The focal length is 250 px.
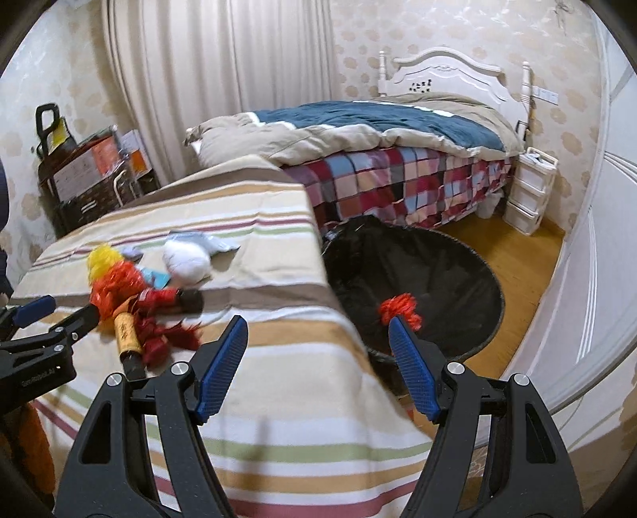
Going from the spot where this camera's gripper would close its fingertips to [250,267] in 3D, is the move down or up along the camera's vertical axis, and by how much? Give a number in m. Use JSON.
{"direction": "up", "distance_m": 0.026}

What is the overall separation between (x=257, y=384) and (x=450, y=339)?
296mm

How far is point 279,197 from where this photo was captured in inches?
14.38

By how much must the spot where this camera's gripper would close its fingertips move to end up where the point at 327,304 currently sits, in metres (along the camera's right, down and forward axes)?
(0.006, 0.002, 0.071)

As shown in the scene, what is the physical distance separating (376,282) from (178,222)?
349 mm

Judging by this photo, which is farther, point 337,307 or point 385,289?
point 385,289

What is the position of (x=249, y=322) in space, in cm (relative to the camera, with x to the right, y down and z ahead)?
(-5.6, 5.2, 18.7)

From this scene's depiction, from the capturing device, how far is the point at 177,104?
140.8 cm

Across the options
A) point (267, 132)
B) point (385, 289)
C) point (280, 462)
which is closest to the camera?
point (280, 462)

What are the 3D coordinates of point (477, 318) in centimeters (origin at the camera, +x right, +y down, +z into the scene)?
(22.9, 9.0, 29.5)

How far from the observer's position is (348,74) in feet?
6.850

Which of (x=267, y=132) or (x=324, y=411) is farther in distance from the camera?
(x=267, y=132)

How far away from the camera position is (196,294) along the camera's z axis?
0.647ft

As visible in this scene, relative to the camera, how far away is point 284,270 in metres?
0.232

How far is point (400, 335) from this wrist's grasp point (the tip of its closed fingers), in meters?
0.045

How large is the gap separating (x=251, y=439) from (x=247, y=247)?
0.198 metres

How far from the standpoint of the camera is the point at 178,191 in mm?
407

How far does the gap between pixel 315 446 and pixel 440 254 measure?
0.367 metres

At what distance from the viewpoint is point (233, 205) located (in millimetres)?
359

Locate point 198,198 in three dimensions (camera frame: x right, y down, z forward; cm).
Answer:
(-21.7, -10.6, 39.5)

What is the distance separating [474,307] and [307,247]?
267 millimetres

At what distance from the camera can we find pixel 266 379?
0.490 feet

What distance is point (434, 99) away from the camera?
4.925 ft

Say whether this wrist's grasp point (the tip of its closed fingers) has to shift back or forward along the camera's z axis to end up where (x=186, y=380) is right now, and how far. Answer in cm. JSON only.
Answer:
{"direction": "back", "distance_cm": 6.3}

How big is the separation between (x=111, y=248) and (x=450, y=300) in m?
0.483

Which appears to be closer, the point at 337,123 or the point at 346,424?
the point at 346,424

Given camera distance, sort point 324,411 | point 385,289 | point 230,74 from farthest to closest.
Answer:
1. point 230,74
2. point 385,289
3. point 324,411
